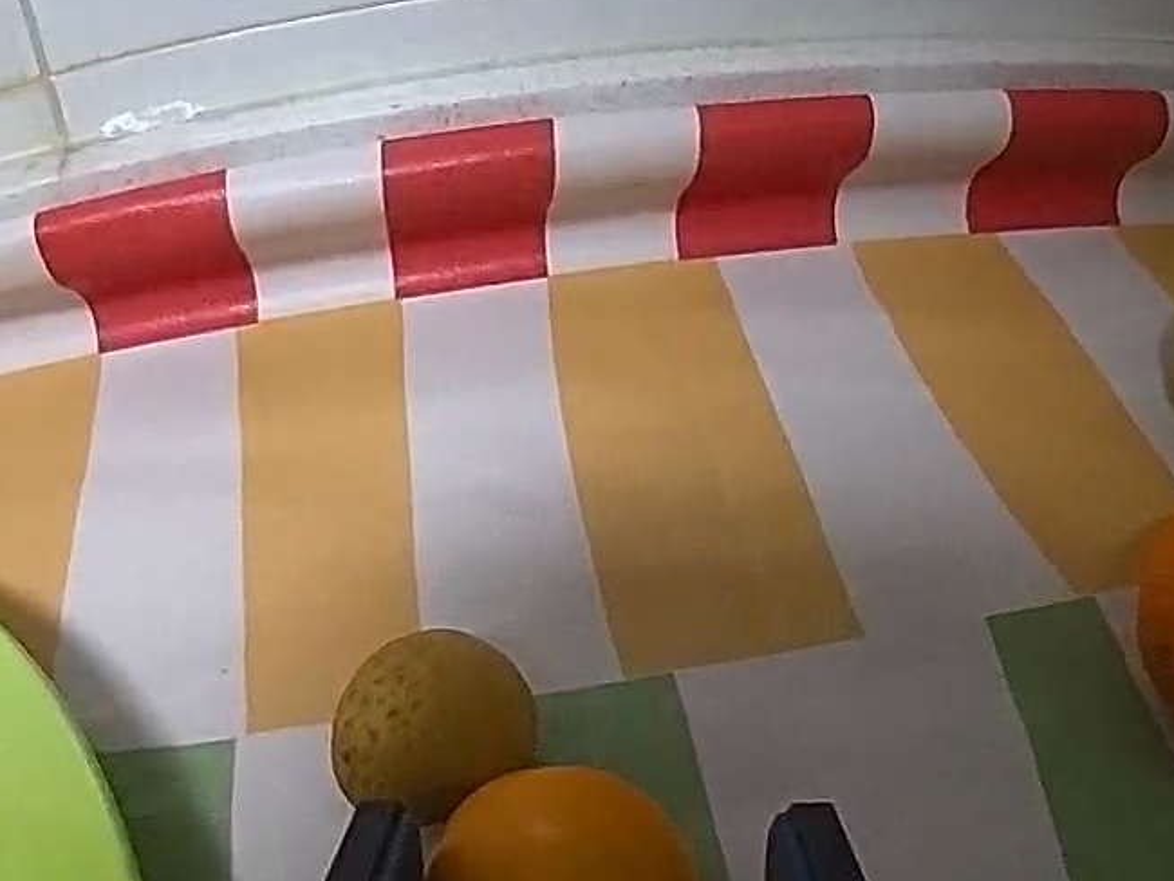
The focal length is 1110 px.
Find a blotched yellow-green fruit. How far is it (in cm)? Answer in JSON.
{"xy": [439, 712], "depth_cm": 14.0}
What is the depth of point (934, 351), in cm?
21.6
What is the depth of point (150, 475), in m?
0.204
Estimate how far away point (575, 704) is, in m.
0.164
